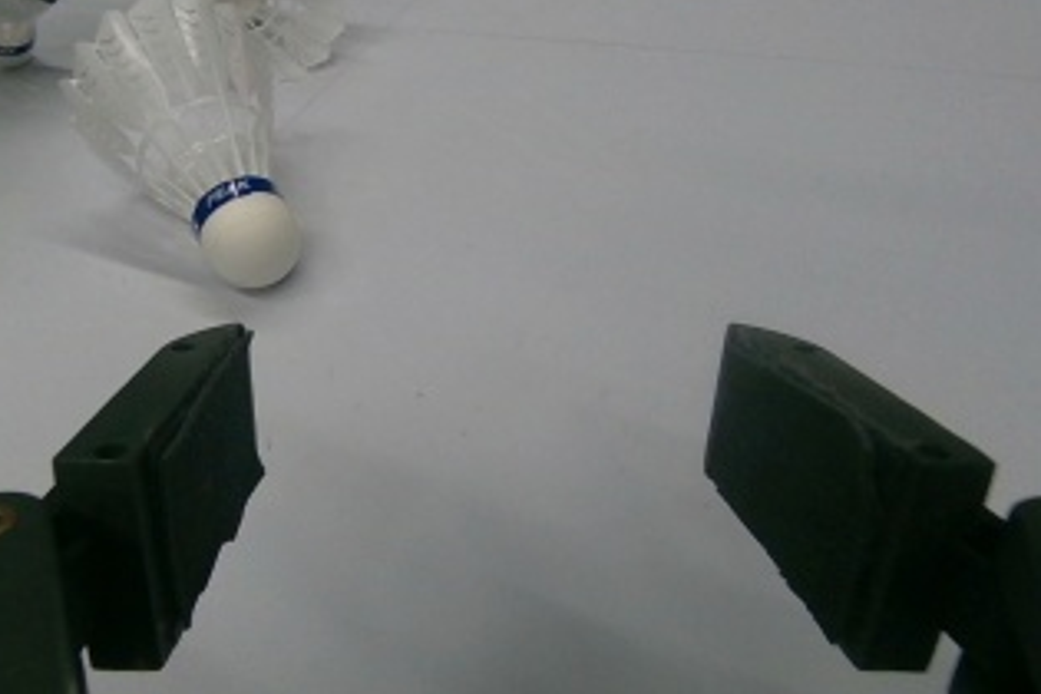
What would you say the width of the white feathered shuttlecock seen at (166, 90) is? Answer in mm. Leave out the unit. 70
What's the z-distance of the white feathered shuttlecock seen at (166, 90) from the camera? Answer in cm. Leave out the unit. 19.0
